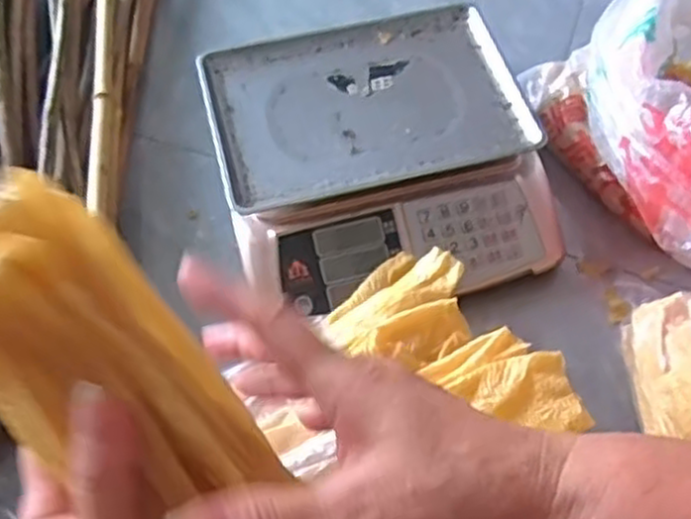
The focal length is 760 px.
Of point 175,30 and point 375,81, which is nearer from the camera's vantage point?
point 375,81

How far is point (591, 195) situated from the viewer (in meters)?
0.886

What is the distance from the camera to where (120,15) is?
3.336ft

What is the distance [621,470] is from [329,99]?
0.679 metres

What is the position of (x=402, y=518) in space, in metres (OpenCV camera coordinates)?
(0.018, 0.085, 0.243)

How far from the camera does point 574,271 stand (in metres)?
0.844

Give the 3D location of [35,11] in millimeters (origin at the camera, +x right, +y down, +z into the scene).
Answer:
(-385, -308, 977)

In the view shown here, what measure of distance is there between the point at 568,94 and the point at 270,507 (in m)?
0.761

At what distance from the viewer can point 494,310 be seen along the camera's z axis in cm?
85.3

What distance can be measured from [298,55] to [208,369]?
66.4cm

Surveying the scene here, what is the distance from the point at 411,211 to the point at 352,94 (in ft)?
0.533

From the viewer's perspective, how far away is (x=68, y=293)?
0.259 meters

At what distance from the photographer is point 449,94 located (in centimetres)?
85.9

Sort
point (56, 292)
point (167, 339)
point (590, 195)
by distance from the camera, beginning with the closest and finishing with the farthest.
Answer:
point (56, 292), point (167, 339), point (590, 195)

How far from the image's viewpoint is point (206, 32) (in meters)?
1.058

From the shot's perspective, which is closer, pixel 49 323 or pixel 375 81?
pixel 49 323

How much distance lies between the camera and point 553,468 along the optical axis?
247mm

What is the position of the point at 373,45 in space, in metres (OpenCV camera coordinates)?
(0.034, -0.254, 0.909)

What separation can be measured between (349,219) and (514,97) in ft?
0.746

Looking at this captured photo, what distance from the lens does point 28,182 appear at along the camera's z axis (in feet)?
0.886

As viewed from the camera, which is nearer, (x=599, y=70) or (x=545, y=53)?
(x=599, y=70)

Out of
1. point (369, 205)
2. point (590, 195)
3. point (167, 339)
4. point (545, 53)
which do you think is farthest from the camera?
point (545, 53)

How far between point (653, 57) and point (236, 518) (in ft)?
2.291
